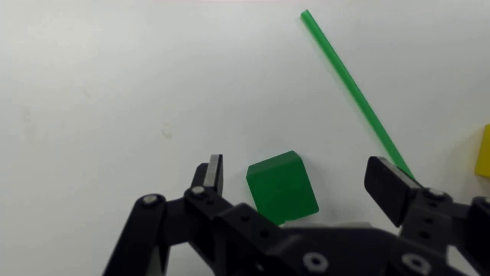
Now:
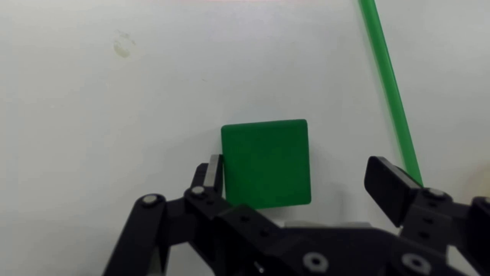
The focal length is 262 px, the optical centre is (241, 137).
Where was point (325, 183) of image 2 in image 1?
[335, 190]
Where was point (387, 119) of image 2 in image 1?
[370, 130]
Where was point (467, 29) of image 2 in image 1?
[416, 44]
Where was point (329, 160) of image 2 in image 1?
[333, 172]
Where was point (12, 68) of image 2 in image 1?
[103, 165]
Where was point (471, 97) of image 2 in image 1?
[434, 95]
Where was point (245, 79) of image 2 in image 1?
[256, 130]
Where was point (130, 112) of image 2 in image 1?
[184, 174]
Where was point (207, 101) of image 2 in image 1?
[233, 153]
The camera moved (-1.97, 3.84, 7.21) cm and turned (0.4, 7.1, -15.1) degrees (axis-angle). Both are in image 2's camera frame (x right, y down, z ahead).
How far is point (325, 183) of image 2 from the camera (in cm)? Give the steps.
Match in image 1: (335, 190)
Lens distortion: small
With the camera's turn undone = (335, 190) rotated by (-0.4, -7.1, 15.1) degrees = (284, 208)
Parallax in x = 284 − 325 = -41 px
Pixels from centre = 284 − 241 = 43 px
Depth = (focal length × move right − pixels from centre × move ahead) ÷ parallax = (262 × (-1.97) − 43 × 7.21) ÷ (-41) = (-516.14 − 310.03) ÷ (-41) = -826.17 ÷ (-41) = 20.2 cm
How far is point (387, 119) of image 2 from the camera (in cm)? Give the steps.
Match in image 1: (370, 130)
Lens distortion: small
With the camera's turn undone = (370, 130) rotated by (-0.4, -7.1, 15.1) degrees = (329, 160)
Parallax in x = 329 − 387 = -58 px
Pixels from centre = 329 − 241 = 88 px
Depth = (focal length × move right − pixels from centre × move ahead) ÷ parallax = (262 × (-1.97) − 88 × 7.21) ÷ (-58) = (-516.14 − 634.48) ÷ (-58) = -1150.62 ÷ (-58) = 19.8 cm
